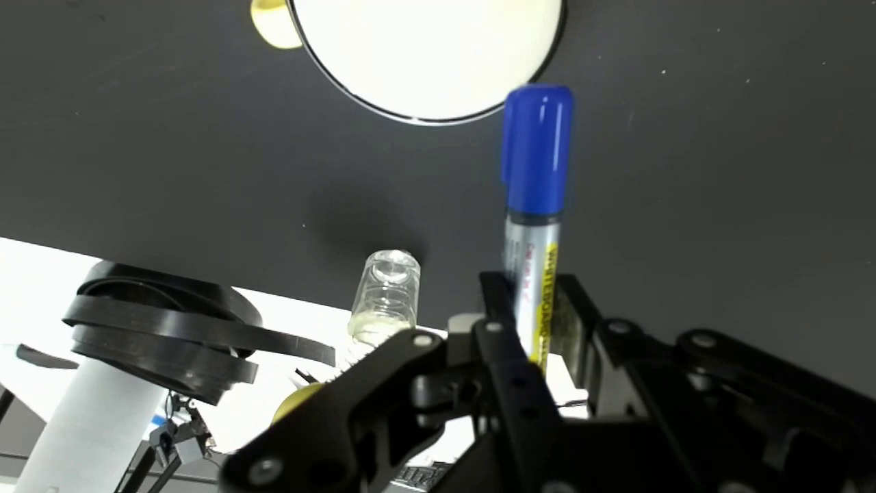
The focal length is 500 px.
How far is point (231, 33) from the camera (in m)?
0.284
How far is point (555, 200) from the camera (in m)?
0.150
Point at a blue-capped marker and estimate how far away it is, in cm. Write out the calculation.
Position in the image: (539, 105)
Opposite edges: (506, 223), (559, 229)
Size in pixels = sqrt((559 - 506)**2 + (229 - 223)**2) = 53 px
Actual size ~ 1.6 cm
Distance = focal length * actual size / size in pixels = 500 * 1.6 / 53 = 15.1 cm
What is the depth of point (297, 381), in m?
0.713
